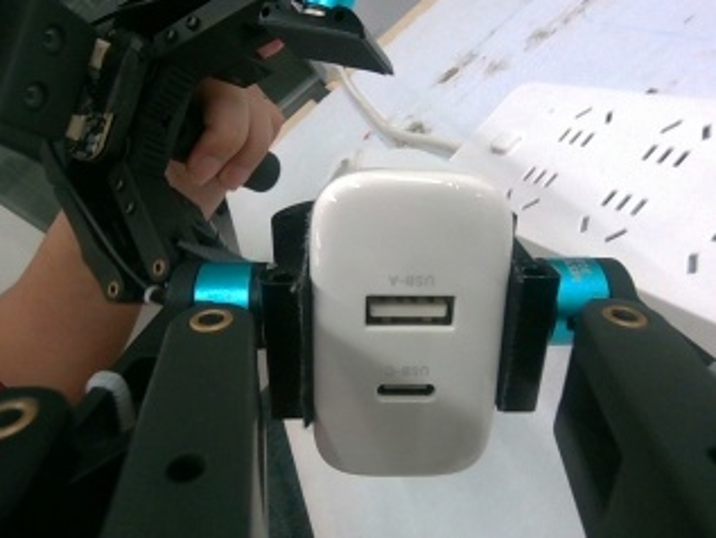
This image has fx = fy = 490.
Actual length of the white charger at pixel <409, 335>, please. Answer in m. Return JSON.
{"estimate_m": 0.058}
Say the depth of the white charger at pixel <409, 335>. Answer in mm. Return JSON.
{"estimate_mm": 90}
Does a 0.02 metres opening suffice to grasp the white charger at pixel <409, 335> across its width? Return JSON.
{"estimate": false}
